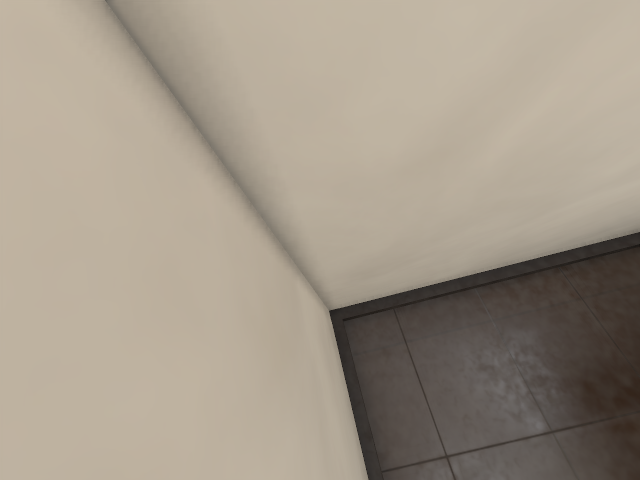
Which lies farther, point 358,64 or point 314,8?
point 358,64

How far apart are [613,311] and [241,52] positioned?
159.9 centimetres

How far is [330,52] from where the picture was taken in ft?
0.446

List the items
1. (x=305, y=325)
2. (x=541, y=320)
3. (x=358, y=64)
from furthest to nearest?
(x=541, y=320) → (x=305, y=325) → (x=358, y=64)

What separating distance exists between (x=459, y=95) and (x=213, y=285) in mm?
231

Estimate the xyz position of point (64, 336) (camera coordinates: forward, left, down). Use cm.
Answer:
(5.5, 6.3, 2.4)

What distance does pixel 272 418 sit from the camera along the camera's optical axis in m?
0.157

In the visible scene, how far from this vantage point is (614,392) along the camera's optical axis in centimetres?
85.3

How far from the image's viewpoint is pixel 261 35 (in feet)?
0.400

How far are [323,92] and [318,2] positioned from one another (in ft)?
0.148

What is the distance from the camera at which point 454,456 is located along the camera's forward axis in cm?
83.8

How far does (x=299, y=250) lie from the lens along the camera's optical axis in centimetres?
37.7

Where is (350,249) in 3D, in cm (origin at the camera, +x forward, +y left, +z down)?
(42.3, -5.8, 1.8)

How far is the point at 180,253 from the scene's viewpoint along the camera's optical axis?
10.6 cm

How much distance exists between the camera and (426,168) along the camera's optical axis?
25.7cm

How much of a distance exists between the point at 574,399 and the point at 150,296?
4.673ft

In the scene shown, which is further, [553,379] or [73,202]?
[553,379]

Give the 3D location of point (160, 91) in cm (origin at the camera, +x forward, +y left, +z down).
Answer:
(12.5, 8.9, -8.3)

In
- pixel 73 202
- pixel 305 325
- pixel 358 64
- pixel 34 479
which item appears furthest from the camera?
pixel 305 325

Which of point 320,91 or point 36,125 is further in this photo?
point 320,91

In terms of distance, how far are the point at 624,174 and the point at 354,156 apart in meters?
0.536

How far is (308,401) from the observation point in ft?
0.865

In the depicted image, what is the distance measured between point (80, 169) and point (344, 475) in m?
0.514
